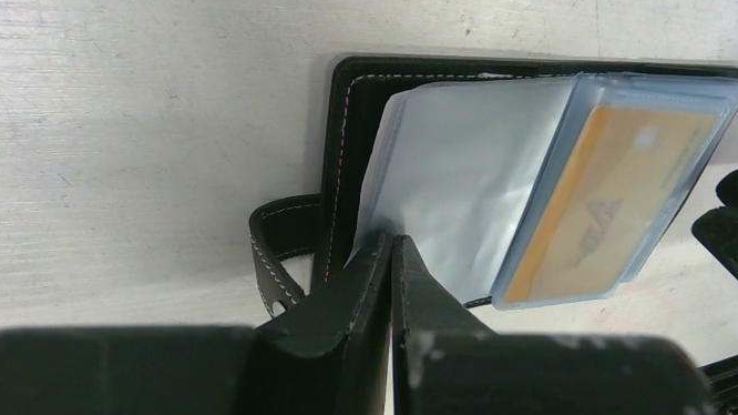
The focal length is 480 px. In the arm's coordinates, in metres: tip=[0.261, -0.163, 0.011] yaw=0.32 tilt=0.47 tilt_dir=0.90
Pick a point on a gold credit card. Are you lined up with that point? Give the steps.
Gold credit card: at (637, 148)
Where the gripper would land: (384, 229)
Error right in the picture ≈ 0.084 m
Error up in the picture ≈ 0.019 m
Picture right, in the arm's axes = (cos(yaw), sin(yaw)) = (cos(0.32), sin(0.32)) = (0.949, 0.315)
Picture up, in the arm's axes = (-sin(yaw), cos(yaw)) = (-0.315, 0.949)
Move = error right × picture right + error up × picture up = 0.084 × (0.949, 0.315) + 0.019 × (-0.315, 0.949) = (0.074, 0.044) m
Target = tip + move = (0.261, -0.163) + (0.074, 0.044) = (0.335, -0.119) m
Distance to move = √(0.074² + 0.044²) = 0.086 m
Lined up (within 0.02 m)? 0.086 ≥ 0.02, so no
